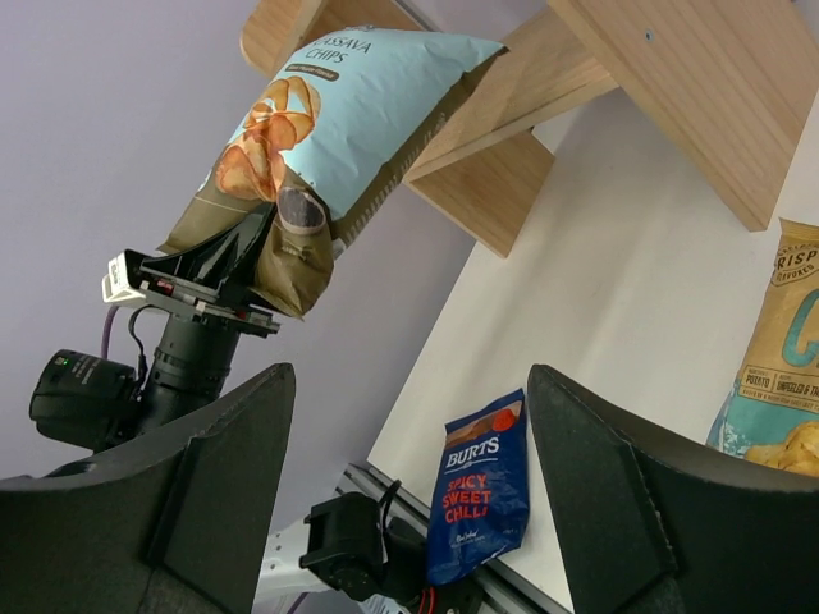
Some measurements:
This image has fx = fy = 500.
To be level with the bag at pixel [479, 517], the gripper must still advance 0.086 metres.
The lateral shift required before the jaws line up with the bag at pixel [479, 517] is 0.068 metres right.
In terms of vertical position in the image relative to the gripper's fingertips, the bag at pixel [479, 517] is further down.
